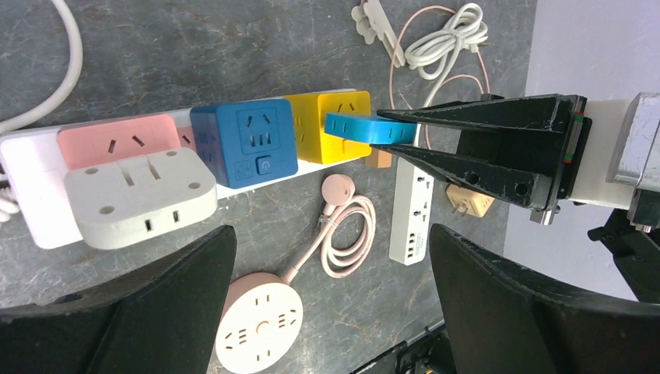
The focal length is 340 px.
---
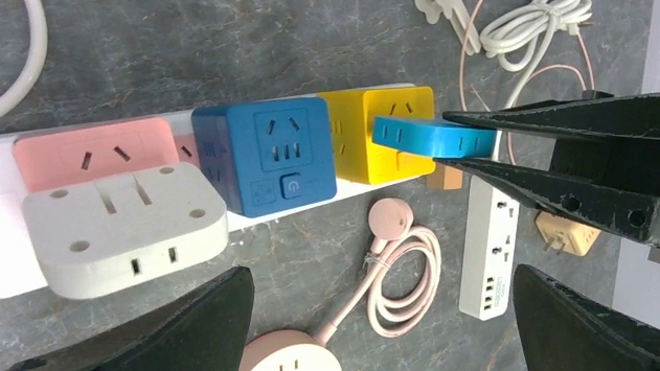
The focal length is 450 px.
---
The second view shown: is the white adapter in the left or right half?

left

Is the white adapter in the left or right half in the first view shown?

left

